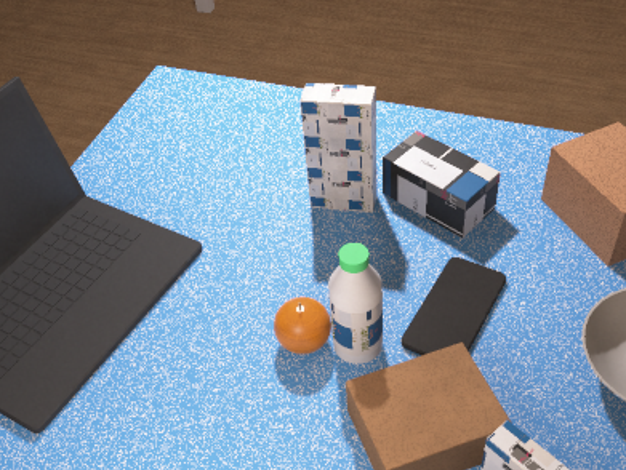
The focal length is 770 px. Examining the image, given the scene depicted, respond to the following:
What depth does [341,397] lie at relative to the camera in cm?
83.7

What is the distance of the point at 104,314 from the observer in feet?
3.037

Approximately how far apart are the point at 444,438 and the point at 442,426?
0.014m

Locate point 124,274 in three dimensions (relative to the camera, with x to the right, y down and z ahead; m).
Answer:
(-0.239, 0.050, 0.969)

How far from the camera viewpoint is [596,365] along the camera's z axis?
2.682 ft

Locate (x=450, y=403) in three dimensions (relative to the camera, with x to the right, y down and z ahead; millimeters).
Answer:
(135, 165, 756)

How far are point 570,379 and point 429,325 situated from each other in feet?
0.527

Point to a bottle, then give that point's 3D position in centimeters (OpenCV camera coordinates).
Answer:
[356,306], at (4.4, 7.3, 79.1)

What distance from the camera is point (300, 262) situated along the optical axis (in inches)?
38.49

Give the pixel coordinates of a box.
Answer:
(615, 192)

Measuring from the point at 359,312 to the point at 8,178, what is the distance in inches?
19.35

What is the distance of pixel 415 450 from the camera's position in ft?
2.375

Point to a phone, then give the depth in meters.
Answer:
[453, 307], 0.901 meters

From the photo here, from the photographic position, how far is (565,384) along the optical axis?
2.723 feet

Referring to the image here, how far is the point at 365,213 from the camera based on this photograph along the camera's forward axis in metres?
1.031

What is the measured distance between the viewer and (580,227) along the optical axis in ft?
3.161
